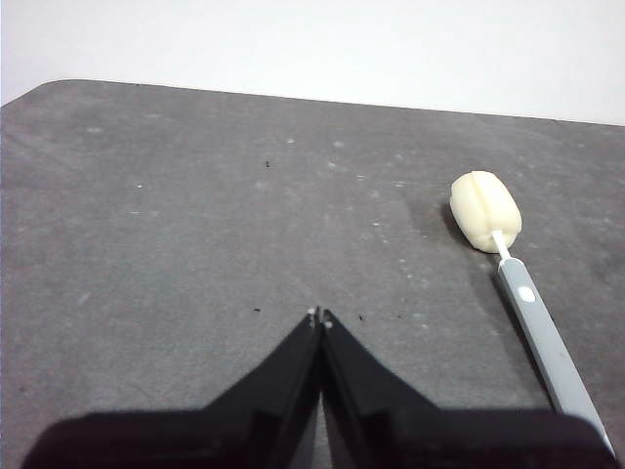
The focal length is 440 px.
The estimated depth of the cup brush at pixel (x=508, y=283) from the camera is 33.3 centimeters.
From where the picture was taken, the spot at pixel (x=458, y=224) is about 41.2 centimeters away.
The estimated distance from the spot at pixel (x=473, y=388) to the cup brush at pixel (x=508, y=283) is 9.9 centimeters.
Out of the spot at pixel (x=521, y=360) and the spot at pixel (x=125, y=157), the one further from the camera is the spot at pixel (x=125, y=157).
